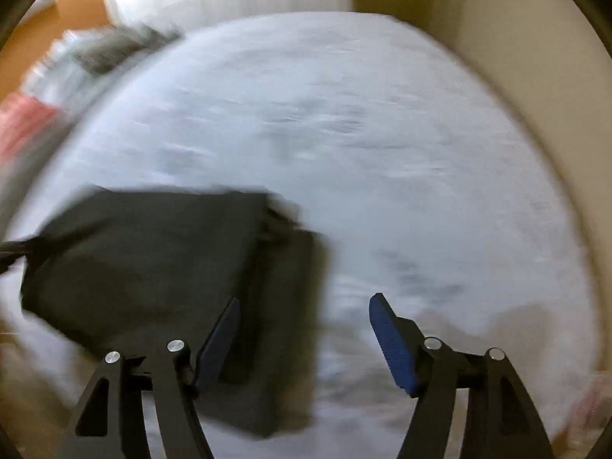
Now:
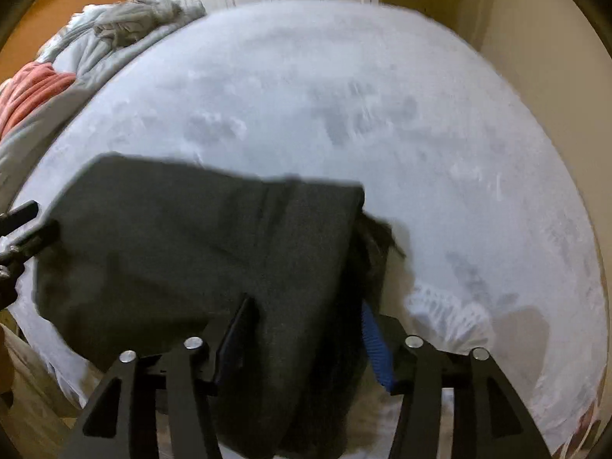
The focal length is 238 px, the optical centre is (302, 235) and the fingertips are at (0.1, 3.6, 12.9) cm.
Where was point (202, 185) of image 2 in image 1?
[162, 204]
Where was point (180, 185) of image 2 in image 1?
[145, 205]
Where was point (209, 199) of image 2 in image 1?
[167, 215]
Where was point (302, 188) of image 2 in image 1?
[235, 198]
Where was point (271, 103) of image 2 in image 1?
[231, 128]
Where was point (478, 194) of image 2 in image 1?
[419, 192]
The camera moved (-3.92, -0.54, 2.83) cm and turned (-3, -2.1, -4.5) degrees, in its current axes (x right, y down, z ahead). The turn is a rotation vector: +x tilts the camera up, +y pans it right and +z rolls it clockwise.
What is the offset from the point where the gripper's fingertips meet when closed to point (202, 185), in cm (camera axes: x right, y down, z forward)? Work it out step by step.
Match in image 1: (162, 204)
Lens distortion: too large to triangulate
Depth by eye ~ 15.5 cm
Right of the camera ~ -7.0 cm
Down from the camera ~ -3.6 cm
From the fingertips = (right, down, depth) - fingertips = (-7.0, -3.6, 15.5) - (0.1, 3.6, 12.9) = (-7.1, -7.2, 2.6) cm
Between the fingers? no
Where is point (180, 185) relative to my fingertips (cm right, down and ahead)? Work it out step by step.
Match in image 1: (145, 205)
Lens distortion: too large to triangulate
Depth by eye ~ 15.9 cm
Right of the camera ~ -9.2 cm
Down from the camera ~ -3.8 cm
From the fingertips = (right, down, depth) - fingertips = (-9.2, -3.8, 15.9) - (0.1, 3.6, 12.9) = (-9.3, -7.4, 3.0) cm
Between the fingers? no
